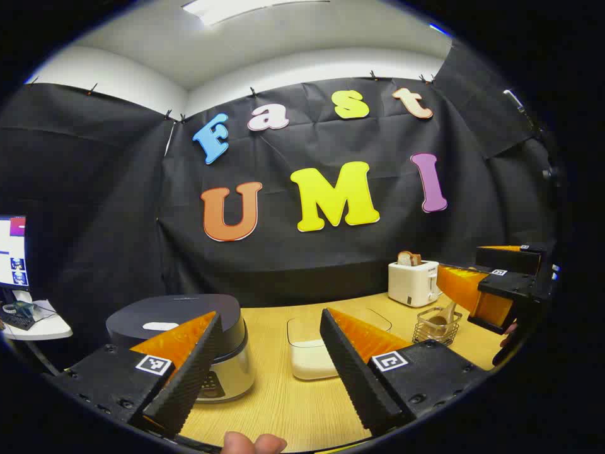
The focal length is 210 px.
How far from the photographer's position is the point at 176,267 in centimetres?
79.0

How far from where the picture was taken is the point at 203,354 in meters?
0.08

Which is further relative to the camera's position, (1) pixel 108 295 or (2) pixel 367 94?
(2) pixel 367 94

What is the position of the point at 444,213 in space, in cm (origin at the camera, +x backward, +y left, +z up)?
(-67.3, -59.1, 6.3)

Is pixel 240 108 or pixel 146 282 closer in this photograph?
pixel 146 282

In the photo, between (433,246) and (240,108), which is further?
(240,108)

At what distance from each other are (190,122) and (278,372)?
1.41 metres

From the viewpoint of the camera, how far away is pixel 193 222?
81.9cm

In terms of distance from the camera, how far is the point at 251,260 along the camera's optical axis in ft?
2.51

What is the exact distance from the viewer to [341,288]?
29.66 inches

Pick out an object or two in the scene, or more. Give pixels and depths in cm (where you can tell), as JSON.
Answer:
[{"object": "wire chopstick holder", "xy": [436, 330]}, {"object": "white toaster", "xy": [414, 284], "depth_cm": 54.5}, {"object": "table", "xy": [282, 403]}, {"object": "rice cooker", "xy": [174, 321]}, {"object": "lit monitor", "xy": [0, 248]}]

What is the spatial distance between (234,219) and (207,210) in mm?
154

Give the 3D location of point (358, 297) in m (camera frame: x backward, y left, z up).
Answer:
(-0.756, -0.240, -0.323)

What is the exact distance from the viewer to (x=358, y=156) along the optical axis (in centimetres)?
75.4

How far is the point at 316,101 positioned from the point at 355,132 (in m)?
0.29

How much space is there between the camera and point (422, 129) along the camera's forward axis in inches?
27.08

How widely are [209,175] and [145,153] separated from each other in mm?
431

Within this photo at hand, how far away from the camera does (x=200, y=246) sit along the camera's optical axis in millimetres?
786
